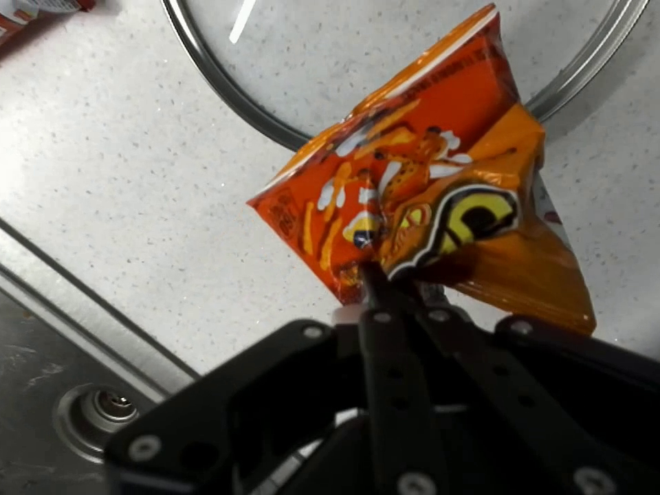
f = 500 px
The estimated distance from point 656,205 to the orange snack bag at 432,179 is 25.7 centimeters.
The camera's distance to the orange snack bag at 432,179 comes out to 15.9 centimeters.
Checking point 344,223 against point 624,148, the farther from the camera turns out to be point 624,148.
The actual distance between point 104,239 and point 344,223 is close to 23.4 centimeters.
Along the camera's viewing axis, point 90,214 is 33.0 centimeters out.
